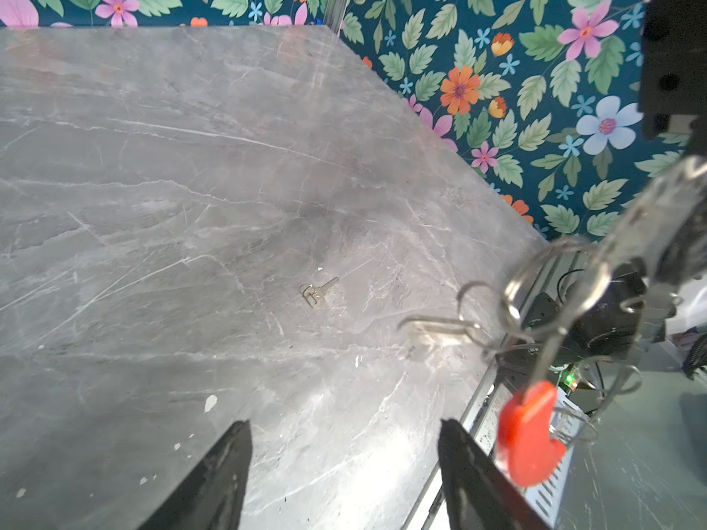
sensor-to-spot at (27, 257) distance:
25.5 centimeters.
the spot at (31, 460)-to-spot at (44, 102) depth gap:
13.9 centimeters.
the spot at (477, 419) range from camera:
34.4 centimeters.
